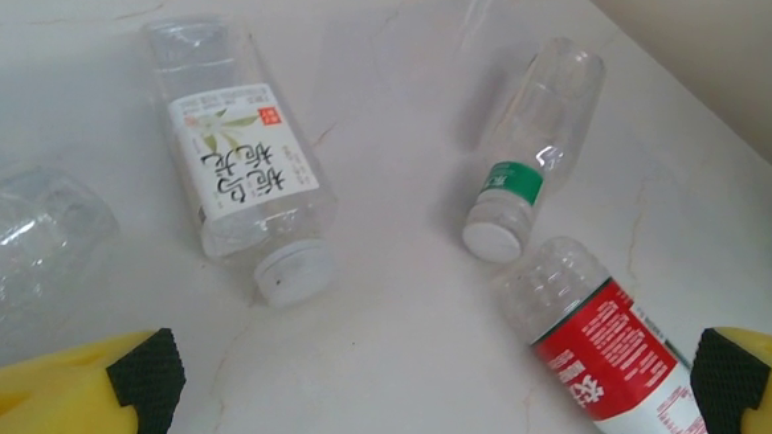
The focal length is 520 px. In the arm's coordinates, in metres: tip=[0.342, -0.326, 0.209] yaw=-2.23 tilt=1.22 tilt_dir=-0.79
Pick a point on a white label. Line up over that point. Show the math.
White label: at (245, 163)
Where the gripper would land: below the image
Gap right in the image ≈ -0.057 m
Gap up in the image ≈ 0.148 m
Image right, in the arm's axes = (cos(yaw), sin(yaw)) = (cos(-2.23), sin(-2.23)) = (-0.612, -0.790)
Image up, in the arm's axes = (-sin(yaw), cos(yaw)) = (0.790, -0.612)
Move = gap right × image right + gap up × image up = -0.057 × (-0.612, -0.790) + 0.148 × (0.790, -0.612) = (0.152, -0.046) m
Target = tip + move = (0.342, -0.326) + (0.152, -0.046) = (0.494, -0.372) m
Length of the move = √(0.152² + (-0.046)²) = 0.159 m
Already lined up (within 0.02 m)? 0.159 ≥ 0.02, so no
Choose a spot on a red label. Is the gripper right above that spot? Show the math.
Red label: at (616, 355)
Where the gripper would land: below the image
Gap right in the image ≈ 0.147 m
Gap up in the image ≈ 0.070 m
Image right, in the arm's axes = (cos(yaw), sin(yaw)) = (cos(-2.23), sin(-2.23)) = (-0.612, -0.790)
Image up, in the arm's axes = (-sin(yaw), cos(yaw)) = (0.790, -0.612)
Move = gap right × image right + gap up × image up = 0.147 × (-0.612, -0.790) + 0.070 × (0.790, -0.612) = (-0.035, -0.159) m
Target = tip + move = (0.342, -0.326) + (-0.035, -0.159) = (0.307, -0.485) m
Length of the move = √((-0.035)² + (-0.159)²) = 0.163 m
Lined up (within 0.02 m)? 0.163 ≥ 0.02, so no
